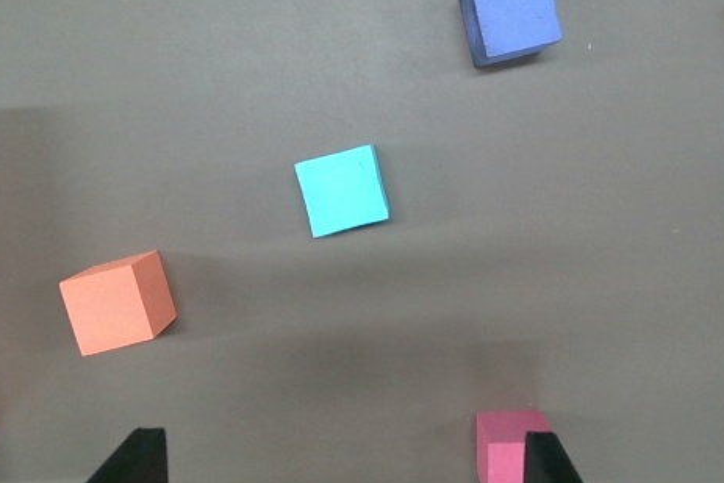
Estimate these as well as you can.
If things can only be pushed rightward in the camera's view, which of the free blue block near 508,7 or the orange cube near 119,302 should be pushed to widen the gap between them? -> the free blue block
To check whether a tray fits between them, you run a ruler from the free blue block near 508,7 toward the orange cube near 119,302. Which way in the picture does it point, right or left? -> left
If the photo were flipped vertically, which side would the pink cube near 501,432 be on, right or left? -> right
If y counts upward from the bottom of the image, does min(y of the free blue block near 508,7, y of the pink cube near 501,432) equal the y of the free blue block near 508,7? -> no
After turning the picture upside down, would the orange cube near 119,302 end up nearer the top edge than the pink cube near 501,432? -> no
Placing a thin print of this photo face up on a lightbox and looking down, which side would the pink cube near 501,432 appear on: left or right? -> right
